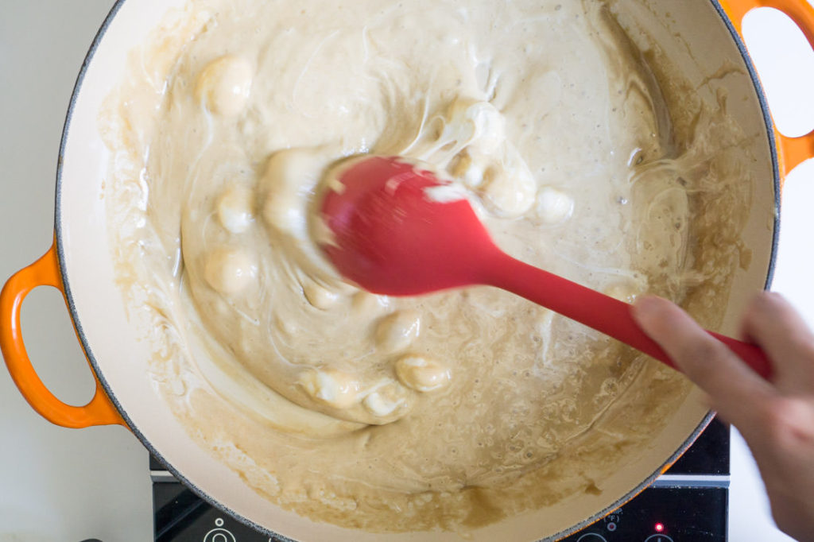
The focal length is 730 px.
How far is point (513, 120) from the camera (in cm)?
39.3
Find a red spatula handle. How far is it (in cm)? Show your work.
Pixel: (598, 308)
Edge pixels: (485, 267), (771, 374)
Span in pixels = sqrt((771 - 485)^2 + (374 - 267)^2) = 305 px
Actual span: about 12.6 cm
Depth = focal length * actual span / span in pixels = 730 * 12.6 / 305 = 30.2 cm
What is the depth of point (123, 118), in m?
0.400
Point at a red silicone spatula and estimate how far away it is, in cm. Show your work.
Pixel: (455, 250)
Edge pixels: (325, 199), (768, 374)
Span in pixels = sqrt((768 - 325)^2 + (374 - 199)^2) = 476 px
Actual span: about 23.0 cm
Depth = focal length * actual span / span in pixels = 730 * 23.0 / 476 = 35.3 cm
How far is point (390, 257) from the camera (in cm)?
35.1
